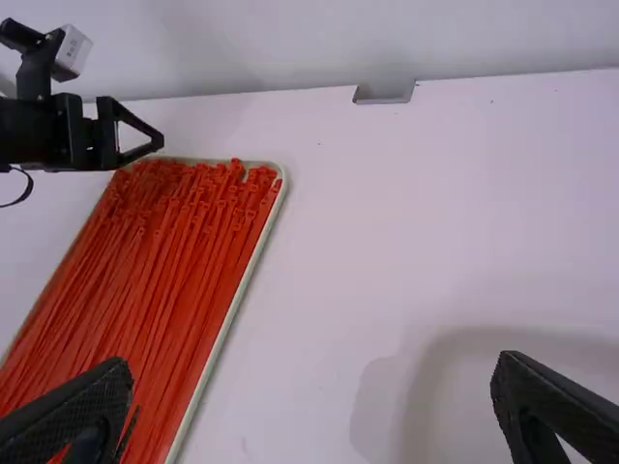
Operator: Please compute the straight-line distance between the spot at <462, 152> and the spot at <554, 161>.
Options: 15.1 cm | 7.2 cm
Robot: 7.2 cm
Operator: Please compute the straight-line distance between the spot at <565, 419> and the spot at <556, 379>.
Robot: 0.8 cm
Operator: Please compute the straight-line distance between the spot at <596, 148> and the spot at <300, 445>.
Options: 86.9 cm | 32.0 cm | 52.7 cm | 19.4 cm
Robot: 32.0 cm
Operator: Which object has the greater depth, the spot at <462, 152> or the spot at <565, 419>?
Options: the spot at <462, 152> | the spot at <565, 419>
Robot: the spot at <462, 152>
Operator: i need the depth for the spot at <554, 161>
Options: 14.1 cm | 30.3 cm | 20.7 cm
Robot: 30.3 cm
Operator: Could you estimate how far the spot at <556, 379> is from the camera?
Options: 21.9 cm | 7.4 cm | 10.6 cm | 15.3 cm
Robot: 7.4 cm
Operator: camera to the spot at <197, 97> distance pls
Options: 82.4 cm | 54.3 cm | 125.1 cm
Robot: 54.3 cm
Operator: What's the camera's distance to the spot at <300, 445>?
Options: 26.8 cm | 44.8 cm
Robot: 26.8 cm
